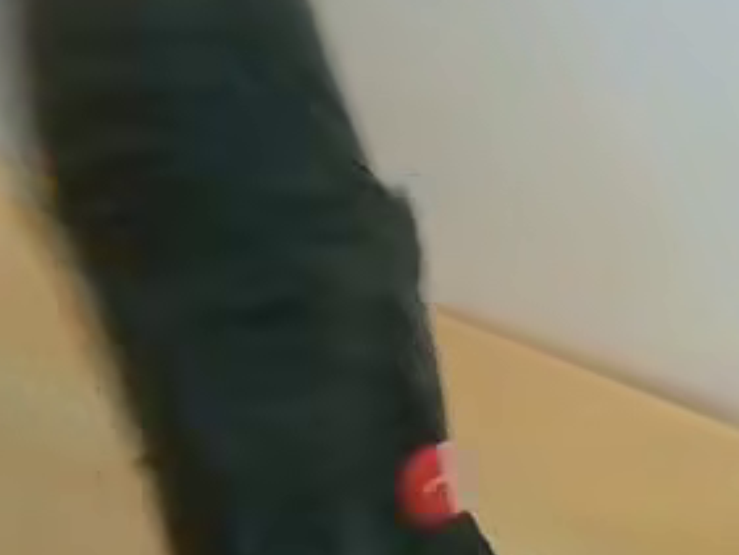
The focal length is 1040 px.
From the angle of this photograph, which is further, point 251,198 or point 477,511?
point 477,511

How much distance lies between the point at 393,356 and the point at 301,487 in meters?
0.021

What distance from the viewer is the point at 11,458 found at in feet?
0.891

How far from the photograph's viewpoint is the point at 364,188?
136 mm

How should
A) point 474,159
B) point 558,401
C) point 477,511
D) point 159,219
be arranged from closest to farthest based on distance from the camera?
1. point 159,219
2. point 474,159
3. point 558,401
4. point 477,511

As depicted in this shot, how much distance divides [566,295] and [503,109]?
53mm

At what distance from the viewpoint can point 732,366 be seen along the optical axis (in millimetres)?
252

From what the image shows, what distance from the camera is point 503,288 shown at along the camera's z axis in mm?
248

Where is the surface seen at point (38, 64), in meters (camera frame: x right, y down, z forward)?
(-0.041, -0.026, 0.130)

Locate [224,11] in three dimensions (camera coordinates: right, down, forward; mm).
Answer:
(-18, -32, 128)

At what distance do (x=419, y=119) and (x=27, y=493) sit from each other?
14.3cm

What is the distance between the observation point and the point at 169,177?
12.5cm

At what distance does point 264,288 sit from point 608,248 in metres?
0.128

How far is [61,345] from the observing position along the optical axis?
0.273 m

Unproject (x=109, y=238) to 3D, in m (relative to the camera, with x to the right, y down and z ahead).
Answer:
(-0.032, -0.005, 0.128)

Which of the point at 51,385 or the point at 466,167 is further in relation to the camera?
the point at 51,385

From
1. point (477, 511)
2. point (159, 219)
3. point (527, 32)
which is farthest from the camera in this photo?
point (477, 511)

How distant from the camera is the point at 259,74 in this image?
129mm

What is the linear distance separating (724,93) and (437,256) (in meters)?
0.073

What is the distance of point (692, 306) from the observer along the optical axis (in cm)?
24.2

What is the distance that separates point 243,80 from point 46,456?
0.180 meters

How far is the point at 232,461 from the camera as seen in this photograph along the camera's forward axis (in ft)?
0.415

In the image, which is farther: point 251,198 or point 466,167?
point 466,167
